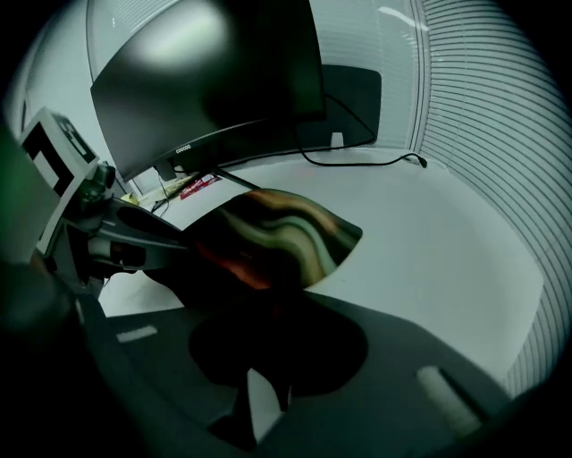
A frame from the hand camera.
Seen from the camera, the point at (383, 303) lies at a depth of 9.4 cm.
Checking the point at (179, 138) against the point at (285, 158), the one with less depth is the point at (179, 138).
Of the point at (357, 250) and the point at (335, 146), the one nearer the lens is the point at (357, 250).
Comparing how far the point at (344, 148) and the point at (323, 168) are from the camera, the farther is the point at (344, 148).
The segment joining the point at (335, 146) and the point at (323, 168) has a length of 14.4 cm.
